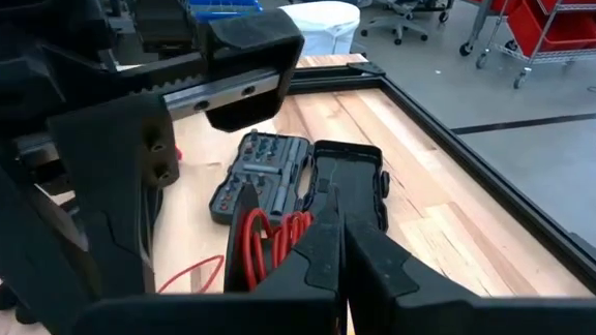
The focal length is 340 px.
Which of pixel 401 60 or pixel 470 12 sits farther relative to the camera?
pixel 470 12

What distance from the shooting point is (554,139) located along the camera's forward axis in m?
2.011

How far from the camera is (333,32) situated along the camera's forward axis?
62.66 inches

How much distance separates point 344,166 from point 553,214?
1.559m

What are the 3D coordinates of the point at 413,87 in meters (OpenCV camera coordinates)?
(0.879, -0.611, 2.513)

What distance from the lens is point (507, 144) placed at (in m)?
1.945

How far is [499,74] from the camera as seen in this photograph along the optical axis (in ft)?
9.179

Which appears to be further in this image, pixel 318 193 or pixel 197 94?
pixel 318 193

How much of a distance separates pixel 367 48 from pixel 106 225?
337.4 cm

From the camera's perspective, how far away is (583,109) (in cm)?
236.4

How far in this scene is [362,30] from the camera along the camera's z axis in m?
3.429

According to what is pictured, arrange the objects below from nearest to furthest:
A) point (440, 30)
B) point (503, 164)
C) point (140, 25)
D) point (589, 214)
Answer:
point (140, 25), point (589, 214), point (503, 164), point (440, 30)

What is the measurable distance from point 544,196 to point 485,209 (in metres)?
1.557

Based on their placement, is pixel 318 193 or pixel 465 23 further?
pixel 465 23

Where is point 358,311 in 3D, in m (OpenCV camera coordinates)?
(0.015, 0.035, 0.080)

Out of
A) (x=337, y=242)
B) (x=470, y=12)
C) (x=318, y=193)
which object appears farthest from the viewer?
(x=470, y=12)

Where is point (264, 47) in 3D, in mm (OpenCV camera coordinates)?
(-11, -41, 113)

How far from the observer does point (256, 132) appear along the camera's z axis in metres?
0.453

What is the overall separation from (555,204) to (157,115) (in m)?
1.945

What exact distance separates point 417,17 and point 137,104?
14.915ft

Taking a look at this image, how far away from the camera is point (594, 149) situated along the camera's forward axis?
1.947m

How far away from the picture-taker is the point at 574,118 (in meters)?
2.243

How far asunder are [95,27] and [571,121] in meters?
2.864
